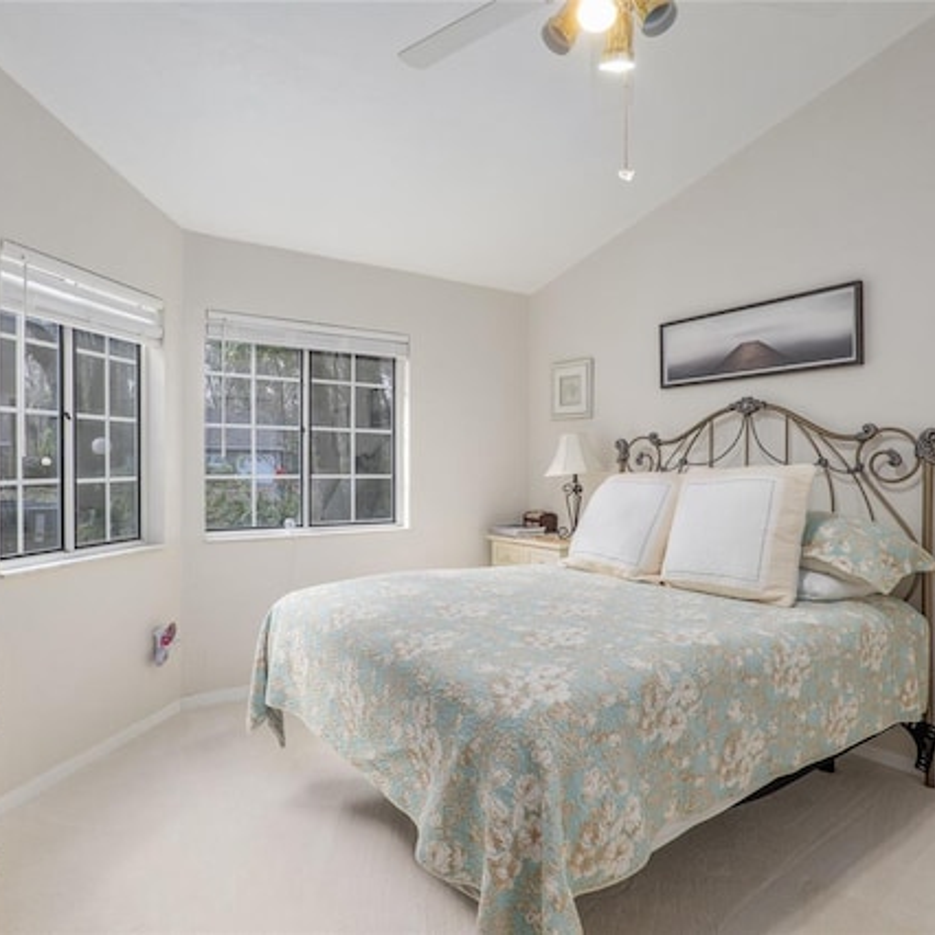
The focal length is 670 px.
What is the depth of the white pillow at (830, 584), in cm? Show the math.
Opposite edges: (798, 585), (876, 592)
Physical span ≈ 27.8 cm
Apparent span = √((876 - 798)² + (592 - 585)²) = 78 px
Distance from the camera = focal length × physical span / apparent span = 670 × 27.8 / 78 = 238.8 cm
